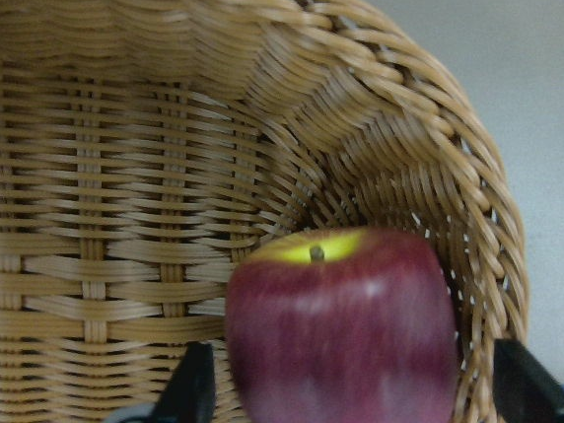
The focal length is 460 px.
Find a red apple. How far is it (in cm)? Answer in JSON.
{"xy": [341, 317], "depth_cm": 13.6}
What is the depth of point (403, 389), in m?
0.138
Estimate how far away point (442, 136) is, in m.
0.132
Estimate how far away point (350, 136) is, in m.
0.167
